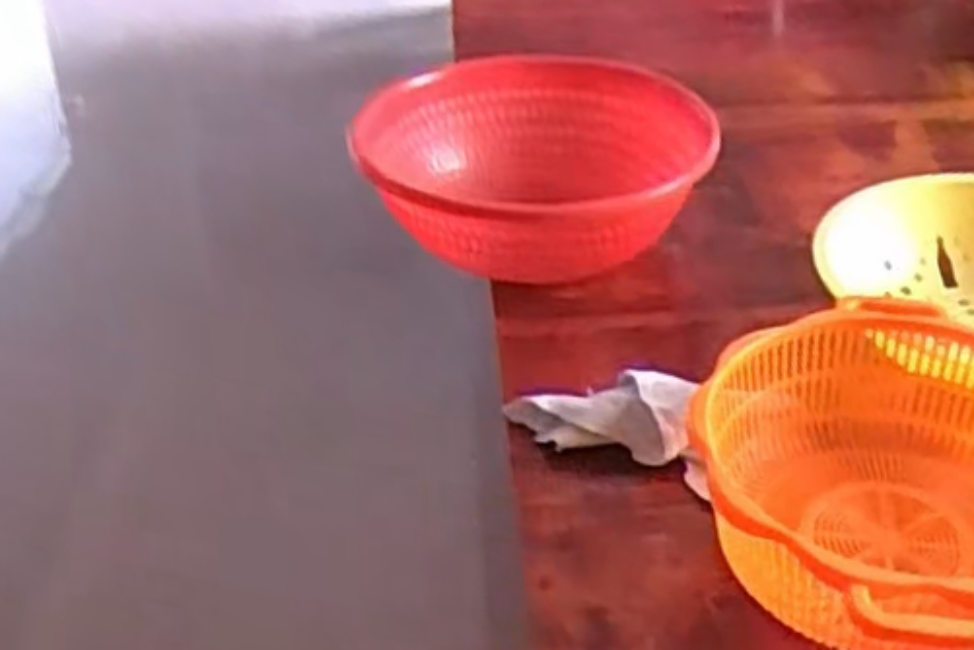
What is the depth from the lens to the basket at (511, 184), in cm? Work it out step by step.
Edges: (347, 148), (720, 148)
Actual size across the view ≈ 27.7 cm
Size in pixels = 720 − 347 = 373 px
Focal length ≈ 1280 px
Depth = focal length × actual size ÷ size in pixels = 1280 × 27.7 ÷ 373 = 95.1 cm
